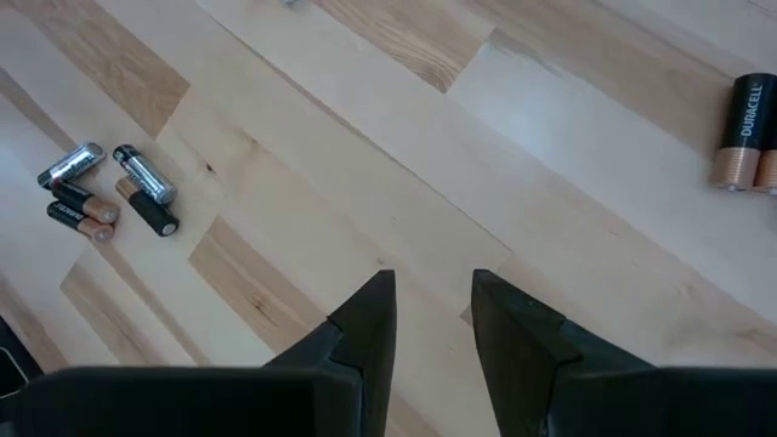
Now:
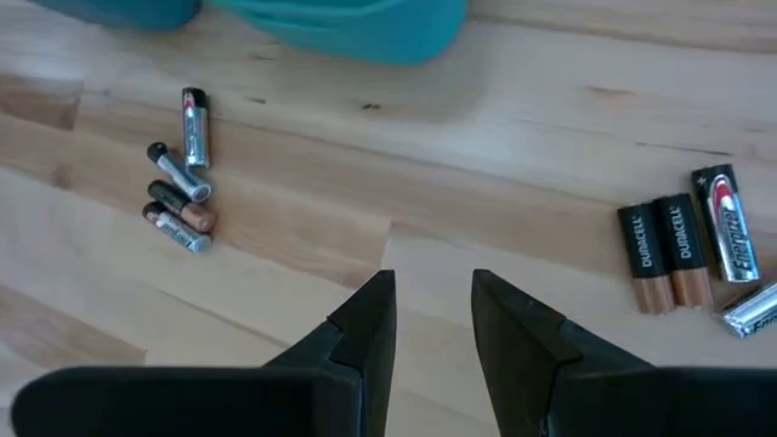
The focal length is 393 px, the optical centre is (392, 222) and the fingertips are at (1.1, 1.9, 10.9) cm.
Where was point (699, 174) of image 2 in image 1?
out of view
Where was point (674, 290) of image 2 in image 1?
[757, 171]
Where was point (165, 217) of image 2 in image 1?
out of view
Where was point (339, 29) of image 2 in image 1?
out of view
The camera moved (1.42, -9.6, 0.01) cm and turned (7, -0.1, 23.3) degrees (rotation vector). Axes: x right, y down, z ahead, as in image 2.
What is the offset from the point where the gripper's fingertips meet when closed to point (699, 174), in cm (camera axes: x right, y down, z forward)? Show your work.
Same point in image 1: out of view, so can't triangulate
Depth by eye ≈ 16.6 cm
Right of the camera ≈ 13.1 cm
Down from the camera ≈ -2.1 cm
From the fingertips = (right, down, depth) - fingertips = (13.1, -2.1, 16.6) - (1.1, 1.9, 10.9) = (12.0, -4.0, 5.7) cm
Would closing now pinch that exact spot? no
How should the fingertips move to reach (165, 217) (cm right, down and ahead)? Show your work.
Same point in image 1: out of view, so can't triangulate
Depth by eye ≈ 24.8 cm
Right of the camera ≈ -14.5 cm
Down from the camera ≈ -0.3 cm
From the fingertips = (right, down, depth) - fingertips = (-14.5, -0.3, 24.8) - (1.1, 1.9, 10.9) = (-15.6, -2.2, 13.9) cm
Would closing now pinch that exact spot? no
